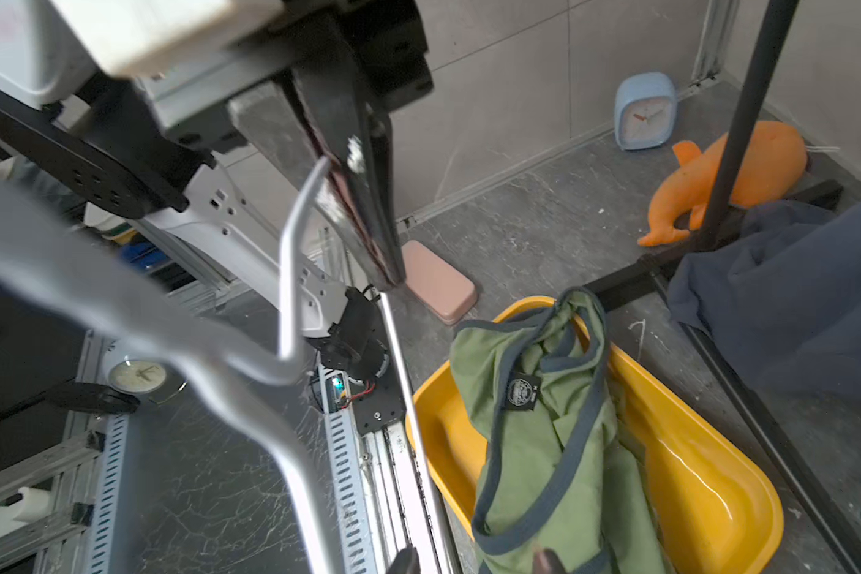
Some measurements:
Please check if the clock @ [647, 100]'s width goes beyond 4.7 cm. Return JSON. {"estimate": true}
How far are the clock @ [647, 100] and the orange plush toy @ [770, 171] from each other in cm? Round it. Return JSON. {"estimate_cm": 21}
